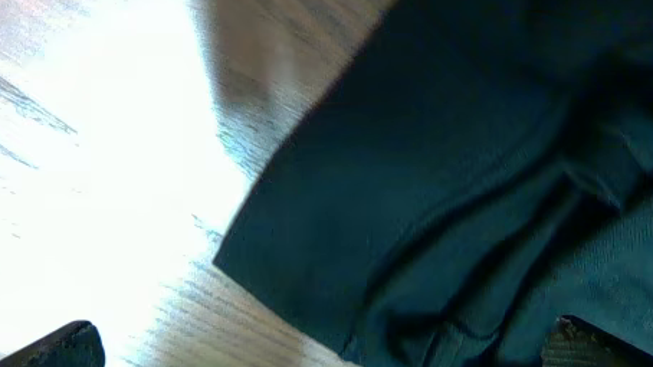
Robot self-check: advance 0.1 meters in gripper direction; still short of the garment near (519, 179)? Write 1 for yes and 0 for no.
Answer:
0
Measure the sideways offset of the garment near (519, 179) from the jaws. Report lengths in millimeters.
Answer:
65 millimeters to the right
